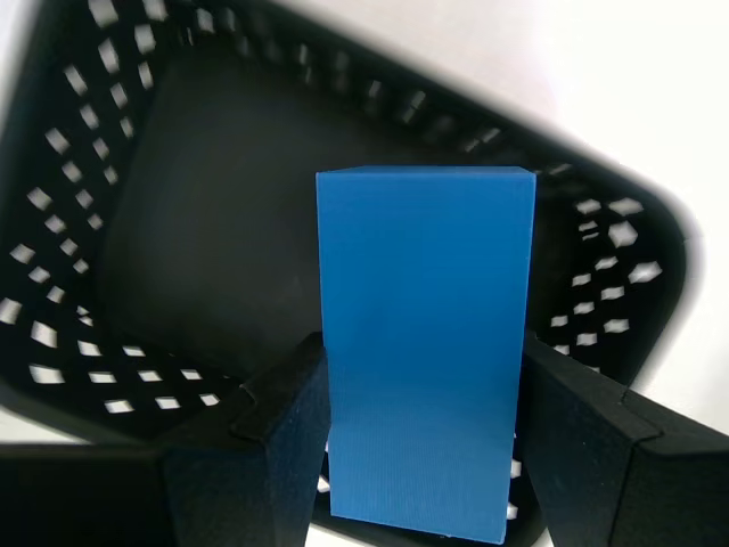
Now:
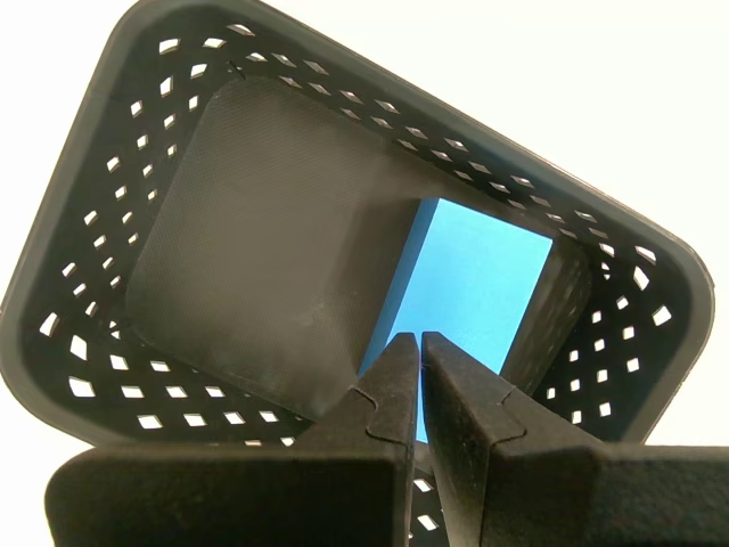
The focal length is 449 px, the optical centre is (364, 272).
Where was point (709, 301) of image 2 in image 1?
[684, 254]
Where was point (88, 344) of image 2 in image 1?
[57, 332]
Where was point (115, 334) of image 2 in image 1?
[87, 321]
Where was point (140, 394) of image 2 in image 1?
[112, 380]
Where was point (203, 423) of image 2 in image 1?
[176, 405]
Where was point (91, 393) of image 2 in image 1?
[59, 380]
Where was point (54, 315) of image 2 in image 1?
[13, 302]
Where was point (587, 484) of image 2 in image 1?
on the gripper
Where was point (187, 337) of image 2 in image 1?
[161, 321]
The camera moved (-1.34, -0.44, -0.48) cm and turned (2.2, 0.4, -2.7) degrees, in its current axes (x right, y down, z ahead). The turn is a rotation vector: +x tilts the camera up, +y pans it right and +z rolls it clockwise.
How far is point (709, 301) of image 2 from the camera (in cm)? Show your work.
In image 1: (684, 254)
Lens distortion: small
Without the rotation = (684, 254) rotated by (-2.2, -0.4, 2.7) degrees = (679, 286)
Disparity in x = 679 - 709 = -30 px
Pixels from centre = 679 - 364 = 315 px
Depth = (focal length * move right - pixels from centre * move ahead) / disparity = (449 * (-1.34) - 315 * (-0.48)) / (-30) = (-601.66 - (-151.2)) / (-30) = -450.46 / (-30) = 15.0 cm
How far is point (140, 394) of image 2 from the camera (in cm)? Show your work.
In image 1: (112, 380)
Lens distortion: small
Without the rotation = (112, 380) rotated by (-2.2, -0.4, 2.7) degrees = (100, 387)
Disparity in x = 100 - 140 = -40 px
Pixels from centre = 100 - 364 = -264 px
Depth = (focal length * move right - pixels from centre * move ahead) / disparity = (449 * (-1.34) - (-264) * (-0.48)) / (-40) = (-601.66 - 126.72) / (-40) = -728.38 / (-40) = 18.2 cm
